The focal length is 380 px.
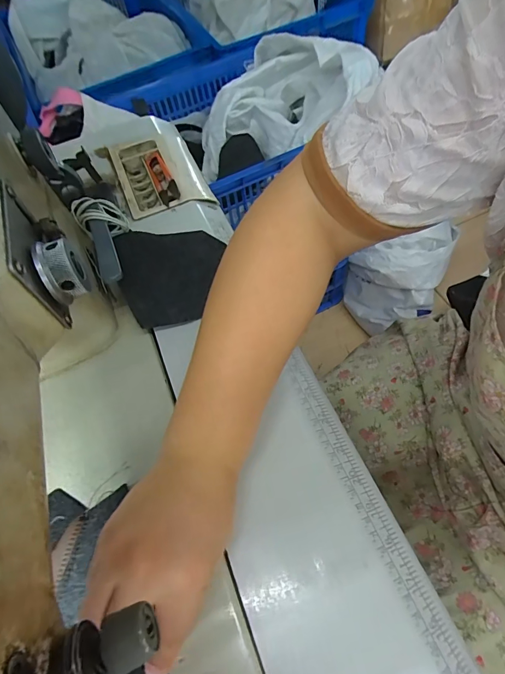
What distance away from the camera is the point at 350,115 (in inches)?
9.39

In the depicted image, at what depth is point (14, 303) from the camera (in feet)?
0.665

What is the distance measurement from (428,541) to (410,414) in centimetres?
13.6

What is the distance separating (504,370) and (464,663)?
0.186 meters

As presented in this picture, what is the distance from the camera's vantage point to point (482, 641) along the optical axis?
0.353m

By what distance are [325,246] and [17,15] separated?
61.68 inches

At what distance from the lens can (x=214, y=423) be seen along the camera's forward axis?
10.29 inches

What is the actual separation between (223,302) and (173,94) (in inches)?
31.04

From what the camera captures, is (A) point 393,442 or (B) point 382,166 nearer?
(B) point 382,166

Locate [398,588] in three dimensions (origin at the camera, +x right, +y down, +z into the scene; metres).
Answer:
(0.096, 0.166, 0.254)

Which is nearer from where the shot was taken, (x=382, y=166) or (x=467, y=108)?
(x=467, y=108)

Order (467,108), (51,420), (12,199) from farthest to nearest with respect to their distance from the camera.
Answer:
(51,420) > (12,199) > (467,108)

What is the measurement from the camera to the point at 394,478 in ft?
1.494

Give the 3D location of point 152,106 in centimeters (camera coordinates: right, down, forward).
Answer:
(-22.3, -51.4, 85.9)

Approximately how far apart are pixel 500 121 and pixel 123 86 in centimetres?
114.4

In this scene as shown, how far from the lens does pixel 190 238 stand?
39.8 centimetres

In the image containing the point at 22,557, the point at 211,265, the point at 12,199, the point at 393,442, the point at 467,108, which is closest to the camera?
the point at 22,557

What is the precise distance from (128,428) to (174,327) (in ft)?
0.328

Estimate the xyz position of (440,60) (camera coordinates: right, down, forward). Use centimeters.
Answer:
(9.9, -14.5, 20.2)

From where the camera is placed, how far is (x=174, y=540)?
8.68 inches

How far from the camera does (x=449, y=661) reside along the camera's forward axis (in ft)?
0.779

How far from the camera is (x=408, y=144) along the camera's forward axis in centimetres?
22.0

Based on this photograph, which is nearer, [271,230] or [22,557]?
[22,557]
